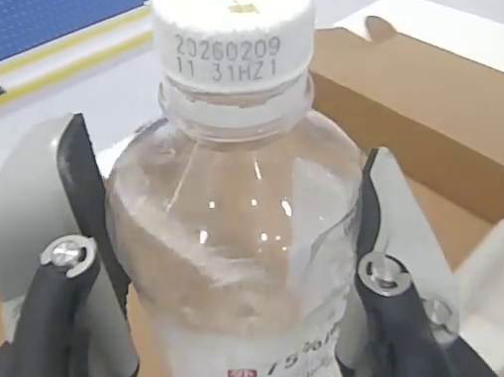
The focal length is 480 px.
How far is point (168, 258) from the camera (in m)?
0.10
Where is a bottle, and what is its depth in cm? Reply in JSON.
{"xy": [230, 255], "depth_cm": 10.1}
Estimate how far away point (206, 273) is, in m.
0.10
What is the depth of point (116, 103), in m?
2.07
